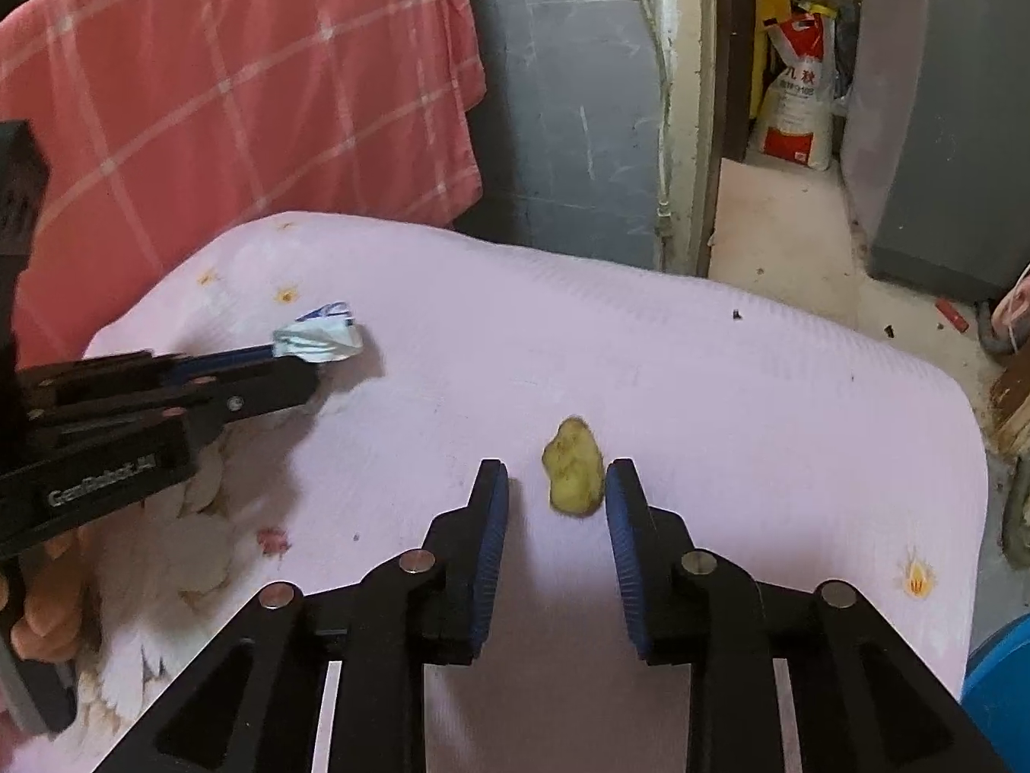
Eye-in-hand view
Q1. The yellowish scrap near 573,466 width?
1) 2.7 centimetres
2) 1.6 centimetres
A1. 2

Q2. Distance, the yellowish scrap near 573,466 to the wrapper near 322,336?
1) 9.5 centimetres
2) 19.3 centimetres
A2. 1

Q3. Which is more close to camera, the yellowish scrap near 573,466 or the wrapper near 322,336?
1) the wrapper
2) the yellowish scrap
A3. 2

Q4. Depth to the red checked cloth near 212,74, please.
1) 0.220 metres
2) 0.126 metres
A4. 1

